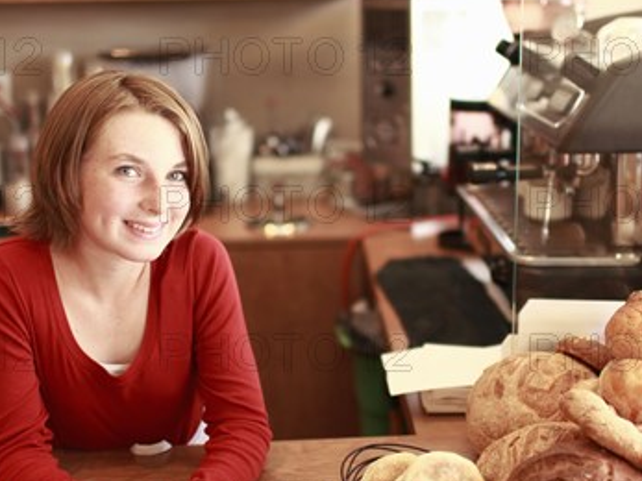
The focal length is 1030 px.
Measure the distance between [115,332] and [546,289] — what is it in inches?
27.0

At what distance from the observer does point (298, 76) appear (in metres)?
3.22

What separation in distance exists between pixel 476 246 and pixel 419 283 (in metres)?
0.20

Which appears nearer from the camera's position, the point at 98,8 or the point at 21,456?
the point at 21,456

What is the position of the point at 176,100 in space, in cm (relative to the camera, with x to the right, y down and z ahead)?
(-19, -19, 140)

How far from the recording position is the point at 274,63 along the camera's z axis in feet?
10.5

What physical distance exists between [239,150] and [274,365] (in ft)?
2.13

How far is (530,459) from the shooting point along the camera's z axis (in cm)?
99

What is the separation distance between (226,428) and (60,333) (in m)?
0.26

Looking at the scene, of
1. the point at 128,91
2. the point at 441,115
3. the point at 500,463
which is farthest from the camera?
the point at 441,115

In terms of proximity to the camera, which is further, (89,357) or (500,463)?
(89,357)

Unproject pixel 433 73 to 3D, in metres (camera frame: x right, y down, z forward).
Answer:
(0.30, -0.44, 2.74)

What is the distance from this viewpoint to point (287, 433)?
9.53ft

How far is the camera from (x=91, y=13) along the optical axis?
3.16m

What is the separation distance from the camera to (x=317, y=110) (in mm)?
3243

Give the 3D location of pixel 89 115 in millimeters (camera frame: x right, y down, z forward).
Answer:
(-301, -163, 1355)

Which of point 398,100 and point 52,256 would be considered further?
point 398,100

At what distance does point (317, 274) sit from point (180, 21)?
94 centimetres

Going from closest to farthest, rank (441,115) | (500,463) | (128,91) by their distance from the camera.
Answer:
(500,463), (128,91), (441,115)

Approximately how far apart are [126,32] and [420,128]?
999 millimetres

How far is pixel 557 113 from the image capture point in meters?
1.67

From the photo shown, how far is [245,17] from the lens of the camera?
10.4 feet

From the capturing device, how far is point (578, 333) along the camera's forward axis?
4.65 feet
